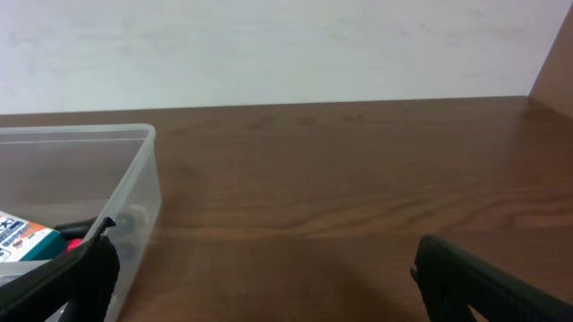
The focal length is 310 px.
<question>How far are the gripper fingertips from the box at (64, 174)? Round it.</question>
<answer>14 in</answer>
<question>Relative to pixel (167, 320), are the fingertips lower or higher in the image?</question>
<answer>higher</answer>
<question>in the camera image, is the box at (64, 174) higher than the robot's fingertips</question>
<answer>yes</answer>
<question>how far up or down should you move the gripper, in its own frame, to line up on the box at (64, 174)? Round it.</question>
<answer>4 in down</answer>
